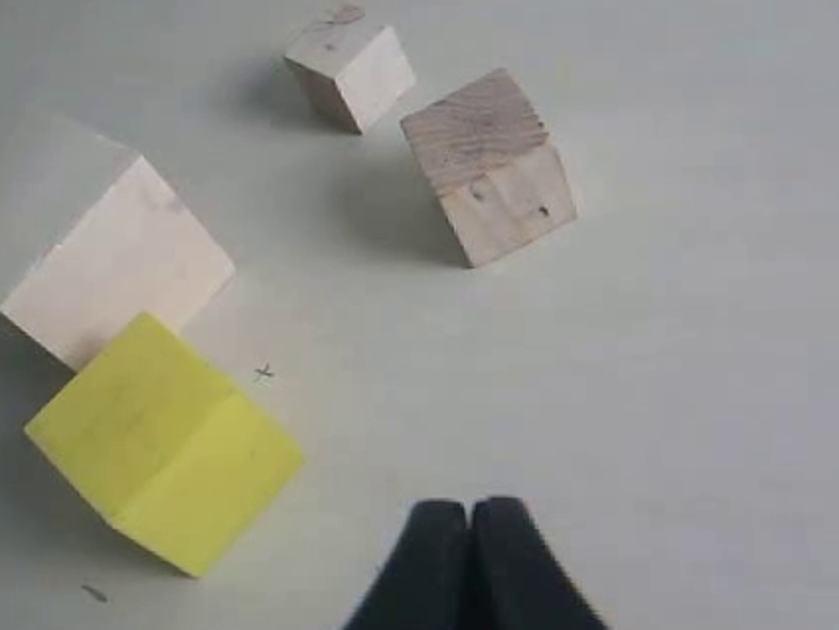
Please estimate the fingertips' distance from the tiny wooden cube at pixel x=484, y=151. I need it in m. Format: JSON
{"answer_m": 0.268}

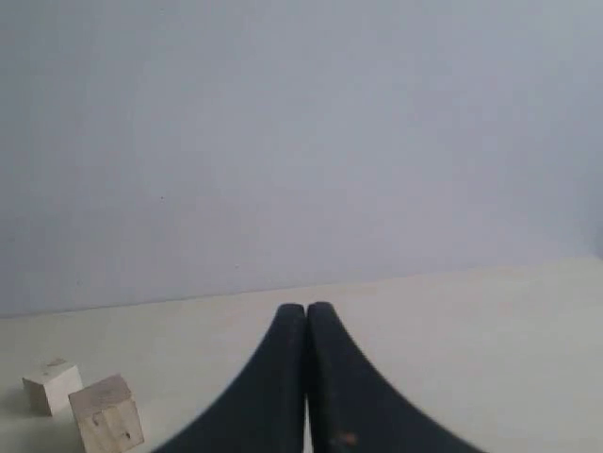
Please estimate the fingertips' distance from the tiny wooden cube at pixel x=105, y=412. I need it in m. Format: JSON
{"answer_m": 0.370}

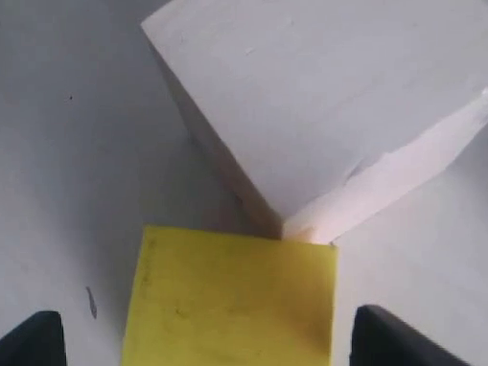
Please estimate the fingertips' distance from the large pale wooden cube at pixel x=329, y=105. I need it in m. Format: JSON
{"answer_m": 0.071}

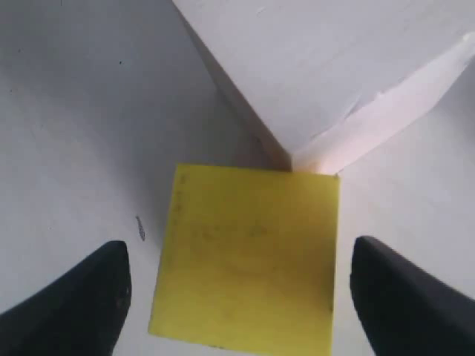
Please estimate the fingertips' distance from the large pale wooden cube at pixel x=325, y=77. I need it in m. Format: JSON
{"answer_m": 0.066}

